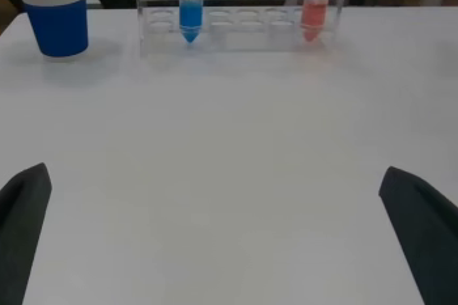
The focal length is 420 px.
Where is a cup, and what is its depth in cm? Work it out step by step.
Pixel: (63, 38)
Endpoints: (26, 12), (85, 10)
Apparent size = sqrt((85 - 26)^2 + (12 - 10)^2) = 59 px
Actual size: about 6.4 cm
Distance from the camera = focal length * actual size / apparent size = 420 * 6.4 / 59 = 45.6 cm
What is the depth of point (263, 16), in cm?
60.0
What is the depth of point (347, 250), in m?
0.283
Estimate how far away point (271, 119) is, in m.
0.405
